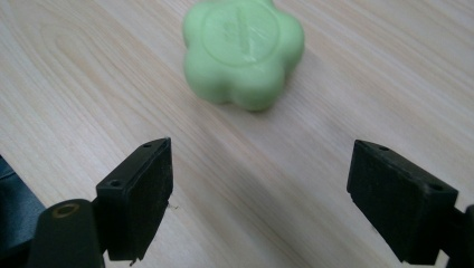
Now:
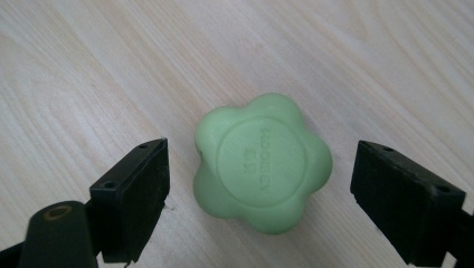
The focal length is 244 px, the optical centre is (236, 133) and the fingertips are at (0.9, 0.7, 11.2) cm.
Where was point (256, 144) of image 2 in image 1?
[233, 18]
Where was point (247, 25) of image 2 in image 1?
out of view
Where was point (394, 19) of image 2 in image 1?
out of view
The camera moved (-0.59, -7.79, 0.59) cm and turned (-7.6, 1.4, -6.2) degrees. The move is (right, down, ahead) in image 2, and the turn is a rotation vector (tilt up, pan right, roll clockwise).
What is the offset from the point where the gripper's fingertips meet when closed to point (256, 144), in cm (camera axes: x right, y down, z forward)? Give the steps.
Same point in image 1: (233, 18)
Lens distortion: small
Without the rotation = (233, 18) rotated by (7.6, -1.4, 6.2) degrees = (242, -24)
Disparity in y = -24 - 144 = -168 px
Pixels from centre = -24 - 133 = -157 px
Depth = (focal length * move down - pixels from centre * move ahead) / disparity = (244 * (-7.79) - (-157) * 0.59) / (-168) = (-1900.76 - (-92.63)) / (-168) = -1808.13 / (-168) = 10.8 cm
Right of the camera = (x - centre x) * depth / focal length = (256 - 236) * 10.8 / 244 = 0.9 cm
Down from the camera = (y - centre y) * depth / focal length = (144 - 133) * 10.8 / 244 = 0.5 cm
From the fingertips = (right, down, depth) - fingertips = (0.9, 0.5, 10.8) - (0.9, 0.7, 11.2) = (0.0, -0.2, -0.4) cm
Between the fingers? yes
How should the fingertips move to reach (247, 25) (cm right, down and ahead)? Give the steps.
Same point in image 1: out of view, so can't triangulate
Estimated depth ~ 14.8 cm
Right of the camera = (x - centre x) * depth / focal length = (247 - 236) * 14.8 / 244 = 0.7 cm
Down from the camera = (y - centre y) * depth / focal length = (25 - 133) * 14.8 / 244 = -6.6 cm
From the fingertips = (right, down, depth) - fingertips = (0.7, -6.6, 14.8) - (0.9, 0.7, 11.2) = (-0.2, -7.3, 3.6) cm
Between the fingers? no
